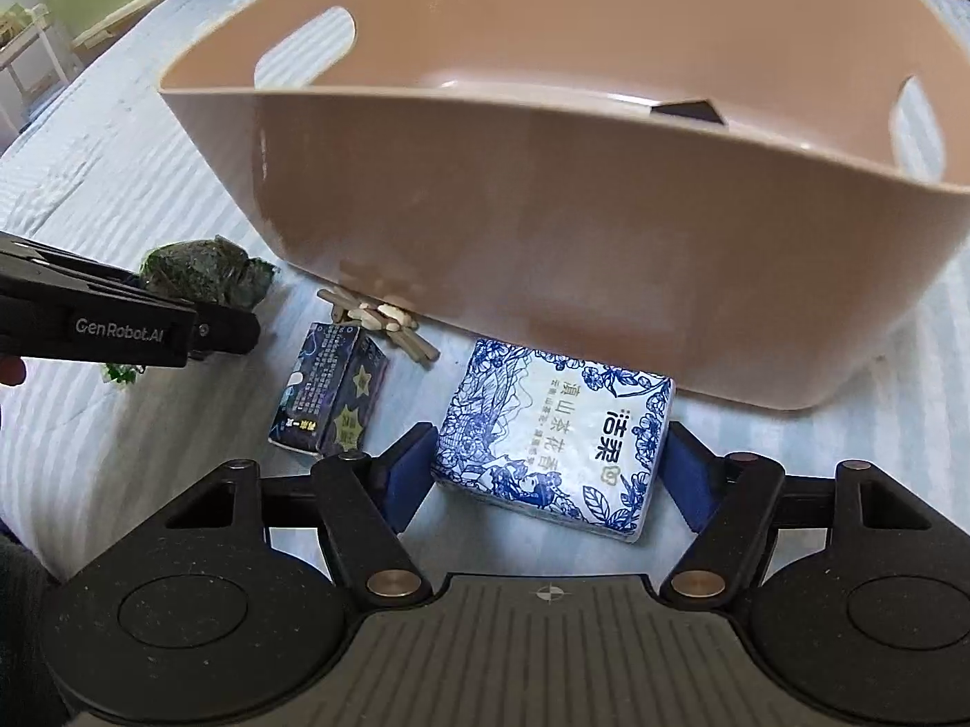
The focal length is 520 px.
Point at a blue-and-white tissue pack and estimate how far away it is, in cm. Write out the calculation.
Pixel: (559, 440)
Endpoints: (446, 410), (659, 463)
Apparent size = sqrt((659 - 446)^2 + (463 - 410)^2) = 219 px
True size ≈ 5.4 cm
Depth = focal length * true size / apparent size = 520 * 5.4 / 219 = 12.8 cm
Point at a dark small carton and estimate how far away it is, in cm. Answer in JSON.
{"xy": [331, 395], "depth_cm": 16.0}
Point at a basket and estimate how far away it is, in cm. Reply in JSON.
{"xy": [621, 259], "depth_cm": 12.0}
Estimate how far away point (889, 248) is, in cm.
8.8
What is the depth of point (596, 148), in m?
0.093
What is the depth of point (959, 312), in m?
0.179
